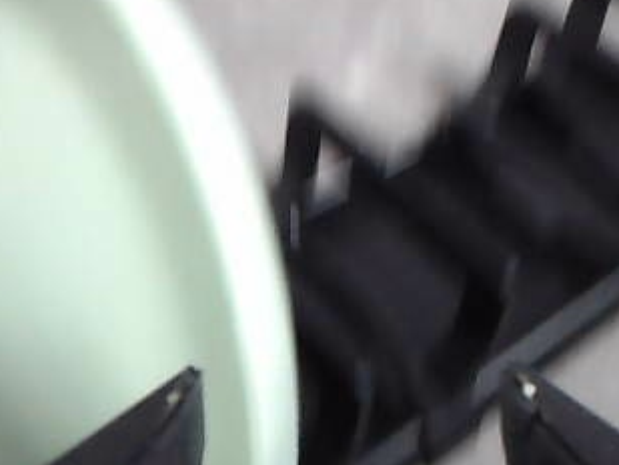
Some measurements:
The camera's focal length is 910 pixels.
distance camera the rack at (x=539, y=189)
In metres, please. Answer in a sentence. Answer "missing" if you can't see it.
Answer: The rack at (x=539, y=189) is at a depth of 0.372 metres.
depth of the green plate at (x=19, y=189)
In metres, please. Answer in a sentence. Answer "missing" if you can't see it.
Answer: The camera is separated from the green plate at (x=19, y=189) by 0.226 metres.
